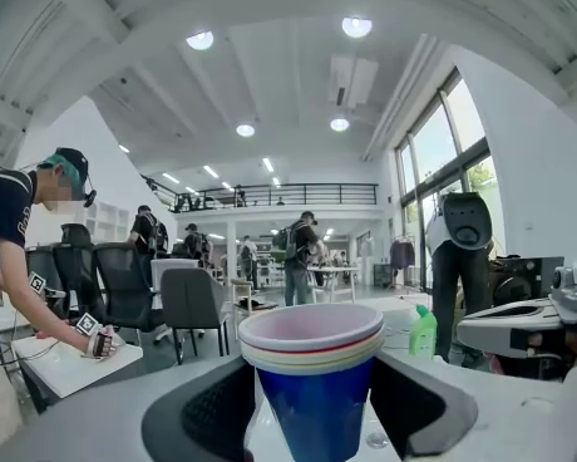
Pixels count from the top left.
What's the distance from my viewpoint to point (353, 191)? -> about 20.9 ft
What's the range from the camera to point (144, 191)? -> about 13.0 ft
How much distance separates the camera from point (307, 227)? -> about 8.4 ft
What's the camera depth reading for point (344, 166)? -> about 21.5 ft
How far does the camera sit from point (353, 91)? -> about 13.4 ft
